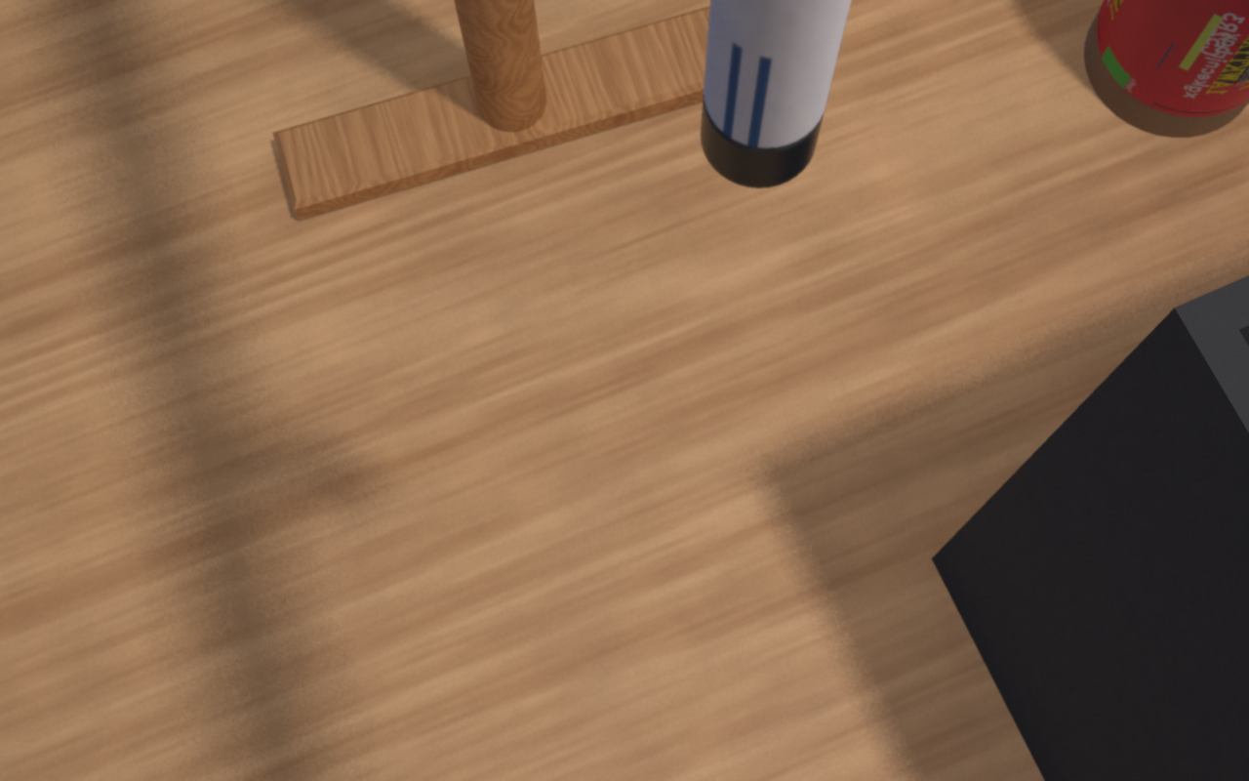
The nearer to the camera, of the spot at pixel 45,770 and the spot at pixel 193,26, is the spot at pixel 45,770.
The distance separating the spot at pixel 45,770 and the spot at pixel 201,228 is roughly 7.1 in.
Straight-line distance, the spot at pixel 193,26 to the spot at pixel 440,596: 8.8 in.
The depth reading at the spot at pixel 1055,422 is 18.5 in.
